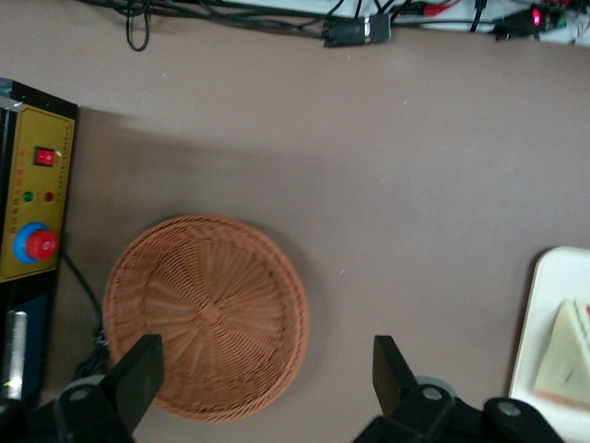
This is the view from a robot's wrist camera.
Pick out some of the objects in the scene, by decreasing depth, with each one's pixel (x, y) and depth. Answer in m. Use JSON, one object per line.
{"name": "round wicker basket", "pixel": [229, 308], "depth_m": 0.526}
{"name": "white tray", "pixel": [560, 274], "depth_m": 0.492}
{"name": "yellow control box", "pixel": [42, 142], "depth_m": 0.476}

